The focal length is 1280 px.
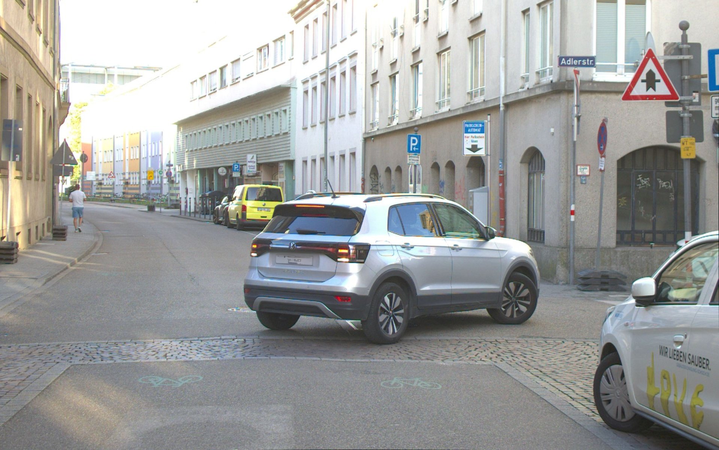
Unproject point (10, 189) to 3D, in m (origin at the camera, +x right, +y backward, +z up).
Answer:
(-7.42, -27.44, 0.66)

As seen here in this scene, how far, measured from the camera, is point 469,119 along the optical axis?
31.4 metres

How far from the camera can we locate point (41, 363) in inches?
479

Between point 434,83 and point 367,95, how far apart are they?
40.4 feet

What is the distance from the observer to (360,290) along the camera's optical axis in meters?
13.1

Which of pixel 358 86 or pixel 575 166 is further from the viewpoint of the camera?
pixel 358 86

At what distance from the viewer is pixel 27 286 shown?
69.8ft

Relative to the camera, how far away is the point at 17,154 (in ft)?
88.6

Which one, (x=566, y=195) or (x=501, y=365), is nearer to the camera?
(x=501, y=365)

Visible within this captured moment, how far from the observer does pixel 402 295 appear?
13.6 meters

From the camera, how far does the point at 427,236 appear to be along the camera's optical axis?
14.0 metres

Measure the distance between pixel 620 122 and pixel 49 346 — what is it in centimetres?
1204

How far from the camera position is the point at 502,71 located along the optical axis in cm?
2819

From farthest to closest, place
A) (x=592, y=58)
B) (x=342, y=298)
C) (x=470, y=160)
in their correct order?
(x=470, y=160), (x=592, y=58), (x=342, y=298)

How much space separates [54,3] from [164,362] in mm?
28771

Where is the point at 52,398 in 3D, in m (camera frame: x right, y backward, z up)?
(-2.38, -10.00, -1.37)

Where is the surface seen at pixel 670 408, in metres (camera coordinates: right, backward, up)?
(1.95, -8.01, -1.16)

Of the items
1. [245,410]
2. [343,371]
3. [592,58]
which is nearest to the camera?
[245,410]

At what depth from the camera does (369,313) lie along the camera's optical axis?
1324cm

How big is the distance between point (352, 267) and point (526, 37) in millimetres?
14242

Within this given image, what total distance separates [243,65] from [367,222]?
63.5 m

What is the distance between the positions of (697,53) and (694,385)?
17054 mm

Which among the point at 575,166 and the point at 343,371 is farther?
the point at 575,166
